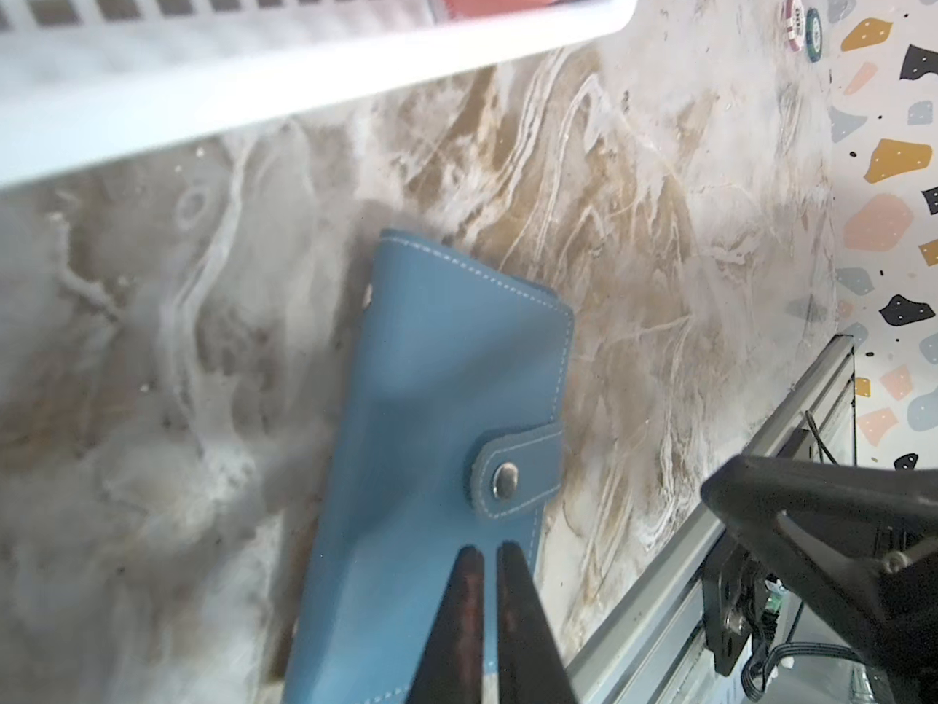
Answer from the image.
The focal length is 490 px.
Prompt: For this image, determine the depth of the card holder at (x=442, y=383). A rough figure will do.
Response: 12 centimeters.

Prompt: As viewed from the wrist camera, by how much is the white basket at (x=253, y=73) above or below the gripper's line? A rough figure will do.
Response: Up 8 centimeters.

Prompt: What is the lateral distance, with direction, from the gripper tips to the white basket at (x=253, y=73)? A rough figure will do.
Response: Left 3 centimeters.

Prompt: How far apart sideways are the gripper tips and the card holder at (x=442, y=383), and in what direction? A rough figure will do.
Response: Left 1 centimeter.

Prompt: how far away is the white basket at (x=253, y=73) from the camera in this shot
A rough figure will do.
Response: 7 centimeters.

